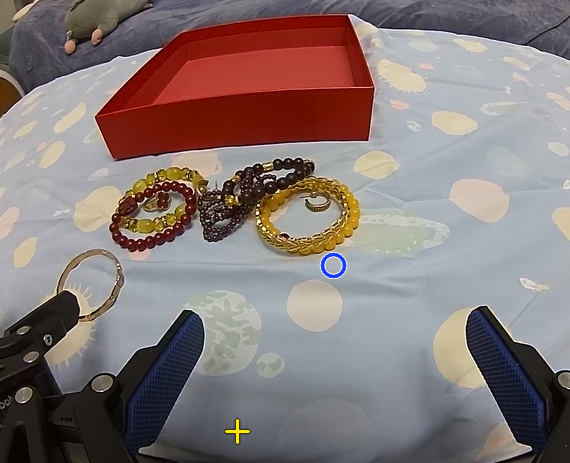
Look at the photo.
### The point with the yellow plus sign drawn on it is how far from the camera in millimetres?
134

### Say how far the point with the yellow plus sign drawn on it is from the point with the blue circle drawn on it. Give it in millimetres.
105

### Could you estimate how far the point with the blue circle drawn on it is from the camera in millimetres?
185

